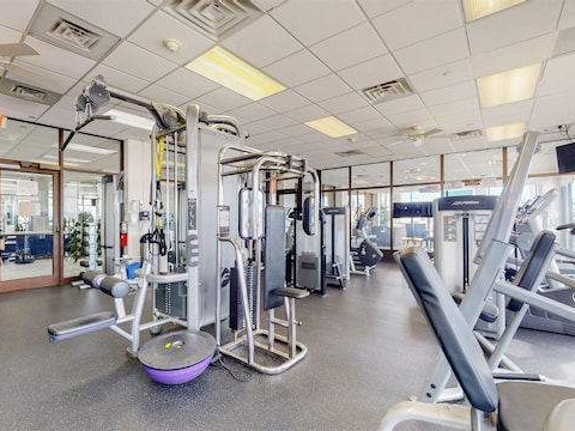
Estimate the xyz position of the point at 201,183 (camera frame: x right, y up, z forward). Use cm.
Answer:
(-95, 35, 309)

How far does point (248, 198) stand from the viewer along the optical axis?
2600 millimetres

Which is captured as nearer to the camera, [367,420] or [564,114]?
[367,420]

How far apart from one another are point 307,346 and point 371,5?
3.28m

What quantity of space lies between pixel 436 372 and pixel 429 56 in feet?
10.6

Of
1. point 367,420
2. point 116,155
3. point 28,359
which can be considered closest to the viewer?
point 367,420

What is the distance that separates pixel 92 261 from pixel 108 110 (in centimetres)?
337

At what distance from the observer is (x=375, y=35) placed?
294 cm

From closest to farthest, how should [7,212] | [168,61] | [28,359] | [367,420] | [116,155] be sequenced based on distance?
1. [367,420]
2. [28,359]
3. [168,61]
4. [7,212]
5. [116,155]

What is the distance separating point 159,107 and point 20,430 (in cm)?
272

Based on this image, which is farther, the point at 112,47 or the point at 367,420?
the point at 112,47

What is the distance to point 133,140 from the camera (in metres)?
6.29

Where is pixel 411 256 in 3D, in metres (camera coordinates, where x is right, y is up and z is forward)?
(0.42, -0.14, 1.04)

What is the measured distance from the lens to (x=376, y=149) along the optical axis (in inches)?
296

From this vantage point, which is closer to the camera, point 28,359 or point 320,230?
point 28,359

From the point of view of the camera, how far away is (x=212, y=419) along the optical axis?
194 cm

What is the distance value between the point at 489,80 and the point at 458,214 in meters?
1.88

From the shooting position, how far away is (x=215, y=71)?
360cm

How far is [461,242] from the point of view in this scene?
3815 mm

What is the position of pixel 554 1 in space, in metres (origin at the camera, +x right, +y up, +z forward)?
(2.18, 1.77, 2.60)

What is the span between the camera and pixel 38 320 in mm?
3550

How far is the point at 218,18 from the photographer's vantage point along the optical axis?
103 inches

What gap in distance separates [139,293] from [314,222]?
1.81 metres
